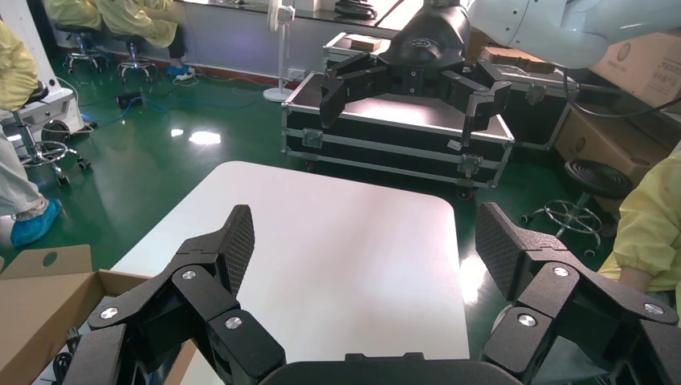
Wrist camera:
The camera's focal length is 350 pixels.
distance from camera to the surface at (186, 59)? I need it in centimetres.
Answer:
Approximately 375 cm.
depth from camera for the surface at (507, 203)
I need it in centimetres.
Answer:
I'd estimate 233 cm.
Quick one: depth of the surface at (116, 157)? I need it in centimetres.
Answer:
I'd say 238 cm.
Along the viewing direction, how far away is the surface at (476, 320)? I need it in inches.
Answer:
Close to 62 in.
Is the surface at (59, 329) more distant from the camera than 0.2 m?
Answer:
yes
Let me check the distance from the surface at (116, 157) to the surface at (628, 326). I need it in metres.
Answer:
roughly 2.82 m
